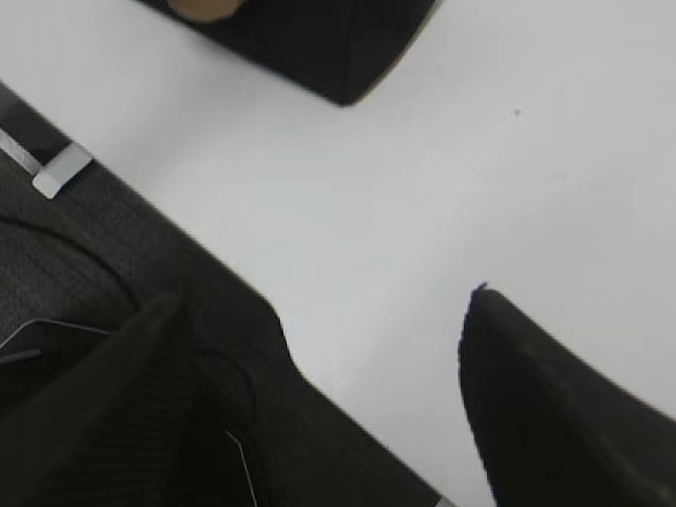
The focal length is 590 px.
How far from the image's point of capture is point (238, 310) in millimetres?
1108

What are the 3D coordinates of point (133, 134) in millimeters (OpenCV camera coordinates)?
(-155, -90, 448)

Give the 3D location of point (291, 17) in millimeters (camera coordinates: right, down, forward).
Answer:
(-32, -163, 402)

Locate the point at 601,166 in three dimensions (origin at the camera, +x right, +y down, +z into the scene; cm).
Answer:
(19.0, -6.3, 42.9)

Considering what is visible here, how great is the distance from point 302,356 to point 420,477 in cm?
10.1

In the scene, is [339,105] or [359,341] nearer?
[359,341]

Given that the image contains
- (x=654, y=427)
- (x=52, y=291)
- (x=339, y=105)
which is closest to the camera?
(x=654, y=427)

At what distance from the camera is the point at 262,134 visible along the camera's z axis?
446 mm

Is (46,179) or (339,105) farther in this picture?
(46,179)

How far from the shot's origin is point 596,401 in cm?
8.1

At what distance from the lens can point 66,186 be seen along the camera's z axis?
3.891 ft

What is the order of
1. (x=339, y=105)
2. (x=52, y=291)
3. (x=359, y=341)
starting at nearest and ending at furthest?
1. (x=359, y=341)
2. (x=339, y=105)
3. (x=52, y=291)

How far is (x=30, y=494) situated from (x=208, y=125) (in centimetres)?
41.3

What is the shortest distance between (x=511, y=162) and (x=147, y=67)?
0.294m

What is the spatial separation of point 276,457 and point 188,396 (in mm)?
970

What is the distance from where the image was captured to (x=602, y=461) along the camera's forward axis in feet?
0.224

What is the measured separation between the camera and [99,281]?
3.684 feet

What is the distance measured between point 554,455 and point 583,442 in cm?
1.0

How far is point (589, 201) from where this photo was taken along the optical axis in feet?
1.376

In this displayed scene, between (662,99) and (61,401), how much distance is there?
48.1 centimetres

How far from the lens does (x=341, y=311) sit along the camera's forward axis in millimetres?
398

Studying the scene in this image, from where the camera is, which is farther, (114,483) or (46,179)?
(46,179)

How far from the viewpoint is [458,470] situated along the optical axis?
36.3cm
